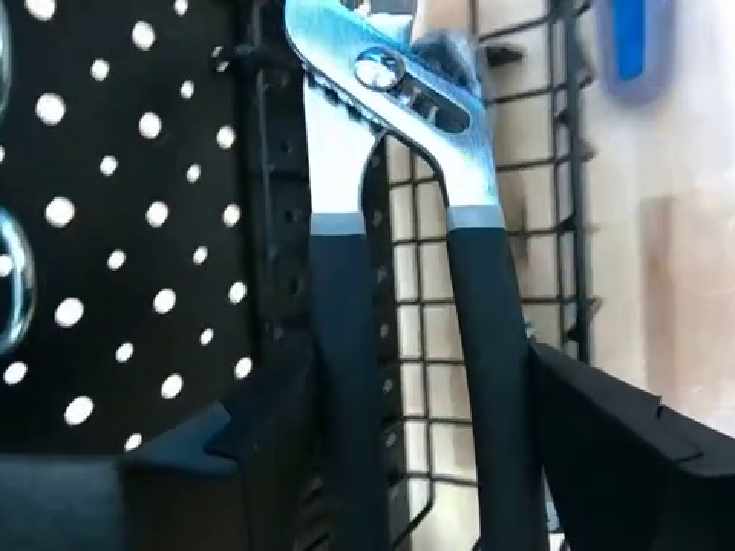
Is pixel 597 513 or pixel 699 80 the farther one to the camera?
pixel 699 80

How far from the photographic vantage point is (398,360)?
0.247 m

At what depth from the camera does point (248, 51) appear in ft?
0.581

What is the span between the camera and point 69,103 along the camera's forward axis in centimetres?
13.4

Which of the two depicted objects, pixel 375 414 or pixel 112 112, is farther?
pixel 112 112

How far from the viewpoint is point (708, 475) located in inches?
2.04

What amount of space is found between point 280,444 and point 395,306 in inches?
6.95

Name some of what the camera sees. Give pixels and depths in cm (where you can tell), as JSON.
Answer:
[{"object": "wire basket", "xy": [556, 230]}, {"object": "pliers", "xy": [467, 169], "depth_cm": 10.0}]

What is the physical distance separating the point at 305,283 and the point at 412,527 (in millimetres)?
150

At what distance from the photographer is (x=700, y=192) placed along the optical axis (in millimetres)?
177

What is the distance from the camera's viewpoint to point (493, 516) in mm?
92

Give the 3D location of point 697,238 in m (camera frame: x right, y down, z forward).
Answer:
(0.121, -0.014, 0.179)

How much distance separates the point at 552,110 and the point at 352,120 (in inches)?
5.32

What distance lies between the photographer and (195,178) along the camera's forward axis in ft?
0.539

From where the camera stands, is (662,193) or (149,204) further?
(662,193)

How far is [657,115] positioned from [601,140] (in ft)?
0.069

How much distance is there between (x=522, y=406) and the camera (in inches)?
3.72

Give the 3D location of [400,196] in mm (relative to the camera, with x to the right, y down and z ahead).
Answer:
(16, -39, 245)
